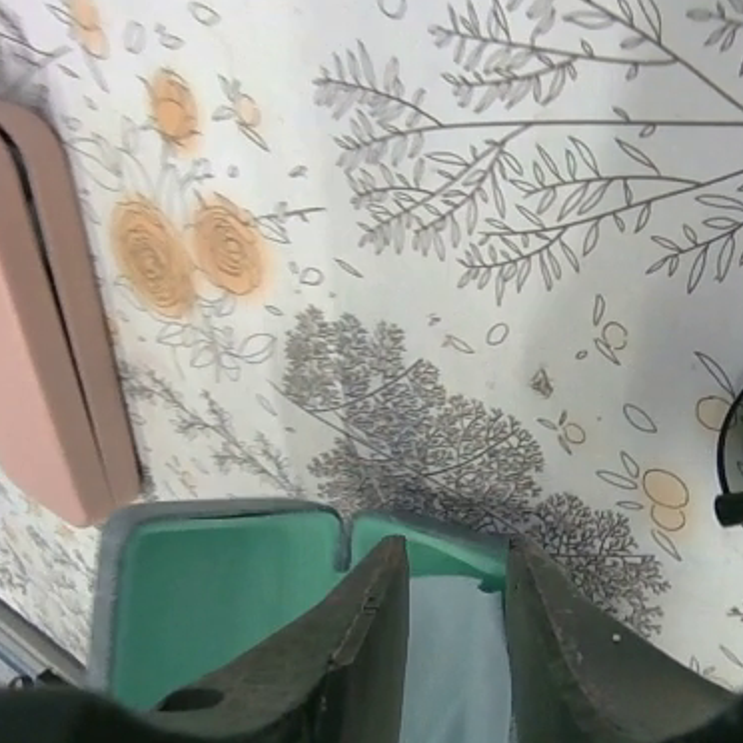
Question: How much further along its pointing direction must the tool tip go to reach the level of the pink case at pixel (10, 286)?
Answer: 0.124 m

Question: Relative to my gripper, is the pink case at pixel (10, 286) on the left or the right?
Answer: Left

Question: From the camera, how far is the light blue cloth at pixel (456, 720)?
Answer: 0.215 m

